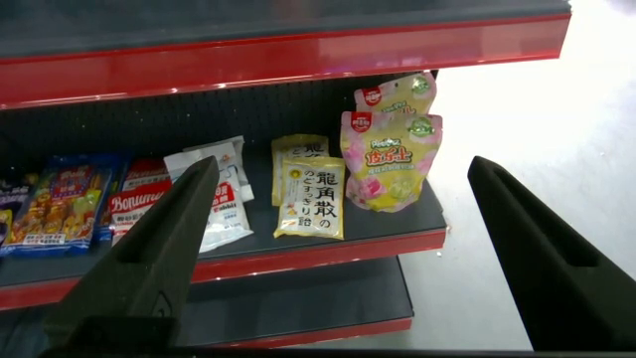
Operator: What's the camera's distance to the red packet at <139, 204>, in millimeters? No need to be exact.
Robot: 630 mm
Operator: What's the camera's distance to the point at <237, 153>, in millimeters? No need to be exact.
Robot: 722 mm
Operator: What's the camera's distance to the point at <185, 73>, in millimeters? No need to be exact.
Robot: 284 mm
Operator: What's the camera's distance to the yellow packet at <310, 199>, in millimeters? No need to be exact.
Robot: 652 mm
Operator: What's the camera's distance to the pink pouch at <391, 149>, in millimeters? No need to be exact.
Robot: 571 mm
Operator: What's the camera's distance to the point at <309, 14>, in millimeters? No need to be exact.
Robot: 305 mm
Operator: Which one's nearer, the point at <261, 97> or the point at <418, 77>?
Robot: the point at <418, 77>
